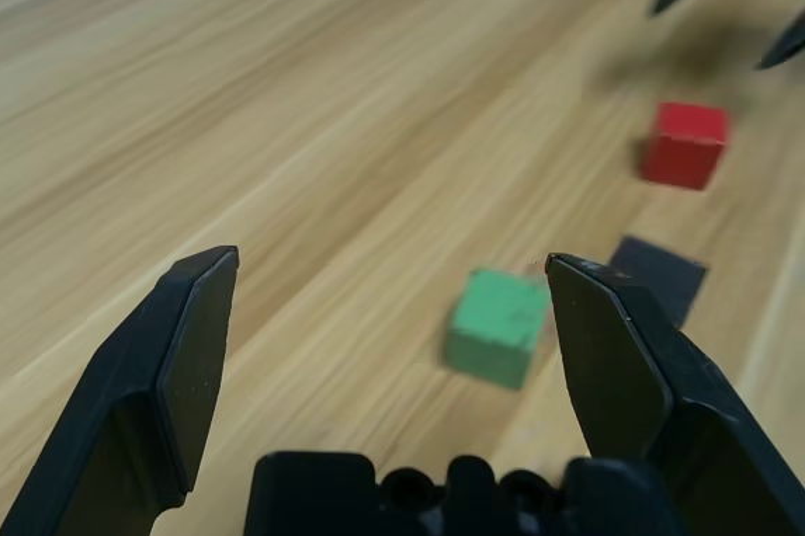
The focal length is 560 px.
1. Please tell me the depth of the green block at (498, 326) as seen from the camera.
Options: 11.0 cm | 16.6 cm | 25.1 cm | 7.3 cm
25.1 cm
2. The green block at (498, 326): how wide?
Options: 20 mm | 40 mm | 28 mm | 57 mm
40 mm
